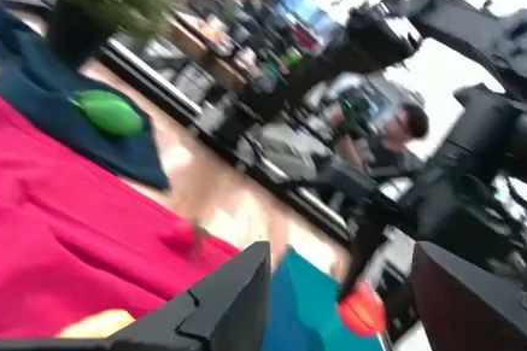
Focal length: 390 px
The orange toy fruit at x=361, y=309 is approximately 1.6 inches in width.
The distance separating the orange toy fruit at x=361, y=309 and the red cloth at x=54, y=249 is roughly 9.2 inches.
Of the orange toy fruit at x=361, y=309 and the red cloth at x=54, y=249, nearest the camera position is the red cloth.
